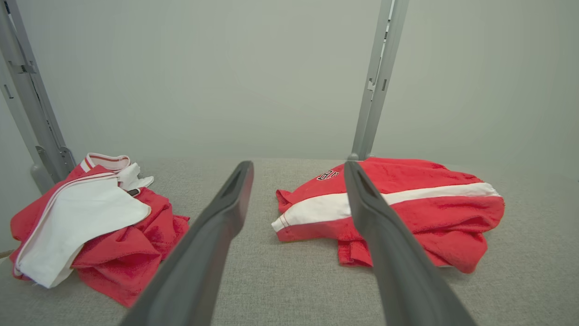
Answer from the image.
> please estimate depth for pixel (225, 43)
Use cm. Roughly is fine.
I'd estimate 62 cm.
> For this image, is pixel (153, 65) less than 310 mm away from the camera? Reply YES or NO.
NO
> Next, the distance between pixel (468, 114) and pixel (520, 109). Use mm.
It comes to 206 mm.
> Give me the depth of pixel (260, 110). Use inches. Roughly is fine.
About 28 in.
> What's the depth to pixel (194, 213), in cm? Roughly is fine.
32 cm, roughly.
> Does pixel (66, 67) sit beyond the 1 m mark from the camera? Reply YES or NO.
NO
